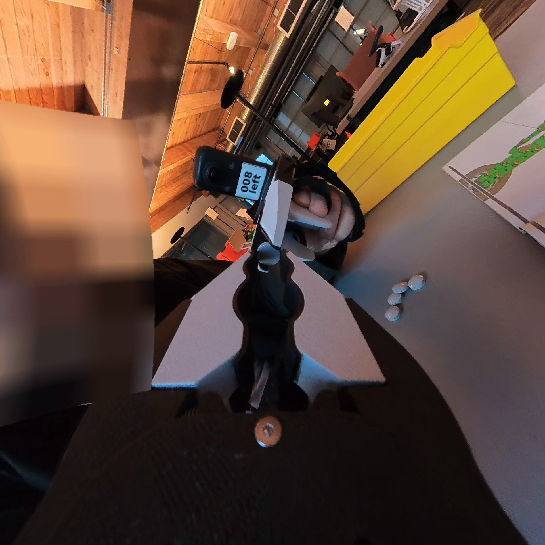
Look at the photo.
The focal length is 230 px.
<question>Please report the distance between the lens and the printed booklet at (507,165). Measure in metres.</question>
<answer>The printed booklet at (507,165) sits about 0.226 metres away.</answer>
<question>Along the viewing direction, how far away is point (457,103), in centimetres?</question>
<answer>The depth is 31.8 centimetres.</answer>
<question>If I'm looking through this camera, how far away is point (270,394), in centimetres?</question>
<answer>Point (270,394) sits about 29.7 centimetres away.</answer>
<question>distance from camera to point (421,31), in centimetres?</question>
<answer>110.0 centimetres or so.</answer>
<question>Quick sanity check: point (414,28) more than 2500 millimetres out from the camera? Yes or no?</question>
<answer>no</answer>
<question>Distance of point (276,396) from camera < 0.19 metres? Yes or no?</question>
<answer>no</answer>
